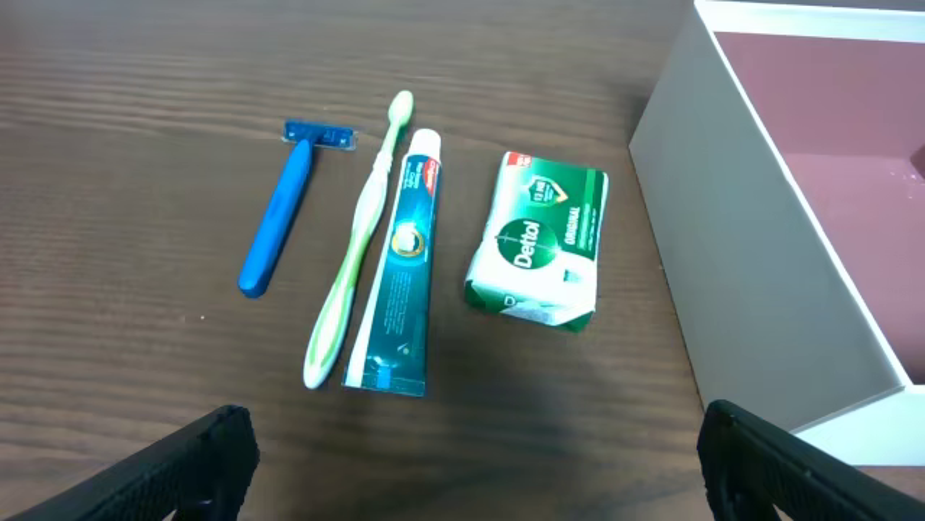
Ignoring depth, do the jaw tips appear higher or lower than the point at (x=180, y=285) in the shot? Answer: The jaw tips are lower in the shot.
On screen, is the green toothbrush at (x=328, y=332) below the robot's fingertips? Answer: No.
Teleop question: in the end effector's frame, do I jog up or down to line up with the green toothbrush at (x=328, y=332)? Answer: Go down.
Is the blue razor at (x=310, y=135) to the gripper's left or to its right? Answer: It's left for the blue razor at (x=310, y=135).
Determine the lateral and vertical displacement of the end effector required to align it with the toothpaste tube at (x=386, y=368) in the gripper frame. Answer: The gripper should go 3.3 centimetres to the left and 5.5 centimetres down.
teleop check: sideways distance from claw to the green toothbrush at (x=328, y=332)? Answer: Just about 5.9 centimetres to the left.
